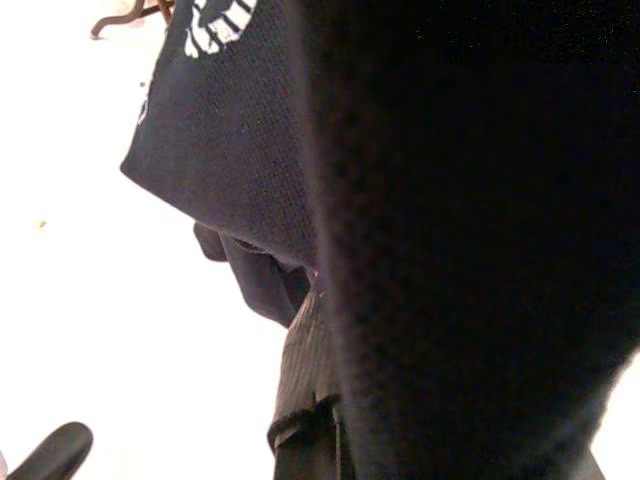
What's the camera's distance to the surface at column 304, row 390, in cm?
6.5
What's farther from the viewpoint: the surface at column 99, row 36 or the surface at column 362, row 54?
surface at column 99, row 36
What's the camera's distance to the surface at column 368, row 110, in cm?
5.6
